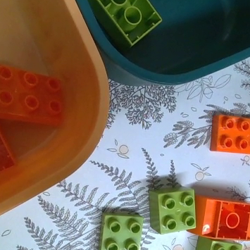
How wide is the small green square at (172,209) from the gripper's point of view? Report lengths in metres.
Something like 0.036 metres.
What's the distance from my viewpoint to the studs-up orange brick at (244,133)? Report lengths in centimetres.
It's about 24.0 centimetres away.
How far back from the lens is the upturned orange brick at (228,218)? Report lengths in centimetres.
The upturned orange brick at (228,218) sits about 23.0 centimetres away.
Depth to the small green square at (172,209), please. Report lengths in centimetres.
The depth is 20.7 centimetres.
